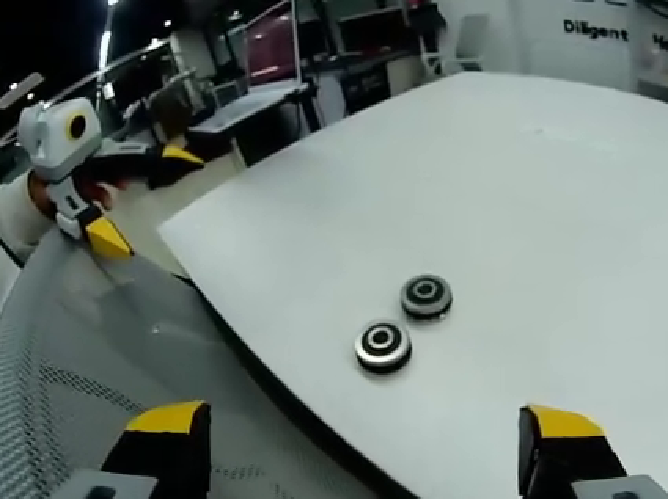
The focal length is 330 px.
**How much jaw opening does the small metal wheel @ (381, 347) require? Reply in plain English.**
The small metal wheel @ (381, 347) is roughly 4.1 centimetres across.

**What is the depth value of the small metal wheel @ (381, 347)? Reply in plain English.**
The small metal wheel @ (381, 347) lies at roughly 23.4 centimetres from the camera.

